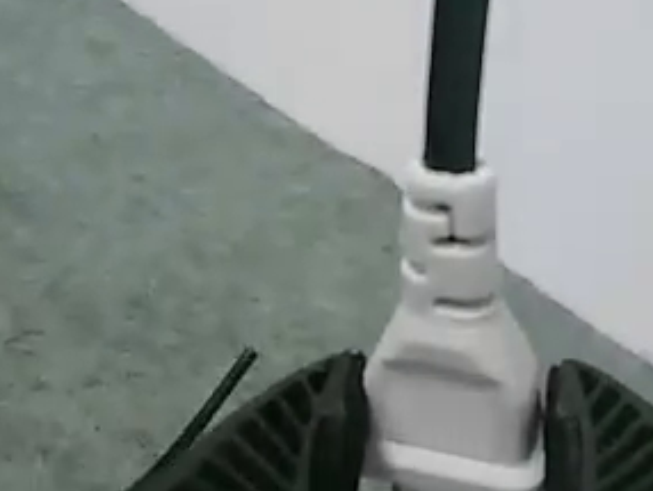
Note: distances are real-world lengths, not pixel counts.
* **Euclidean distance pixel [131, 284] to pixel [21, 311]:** 0.048 metres
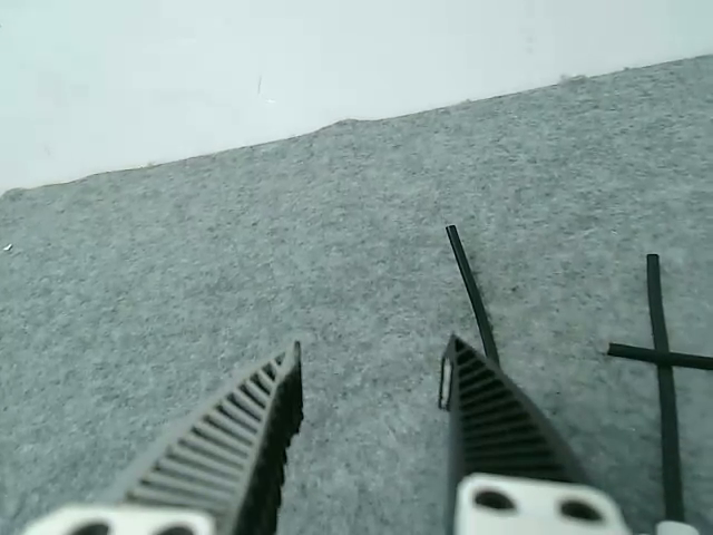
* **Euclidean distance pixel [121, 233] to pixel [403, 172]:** 0.227 metres
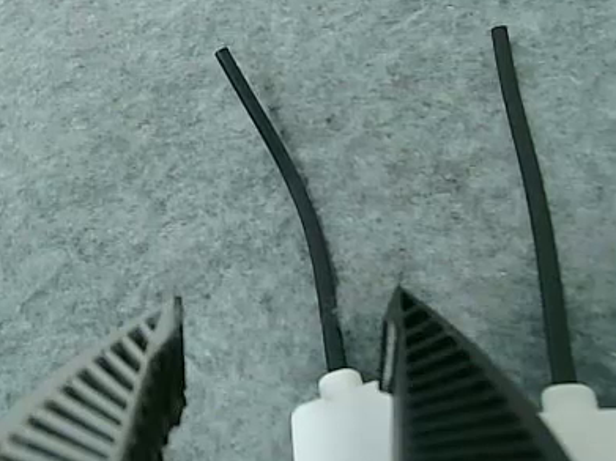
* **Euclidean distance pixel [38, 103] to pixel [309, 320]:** 0.178 metres
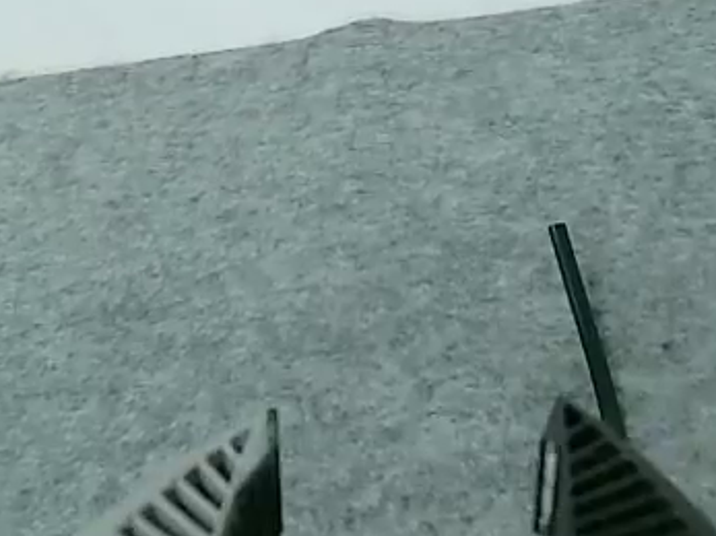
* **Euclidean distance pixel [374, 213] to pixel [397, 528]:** 0.137 metres
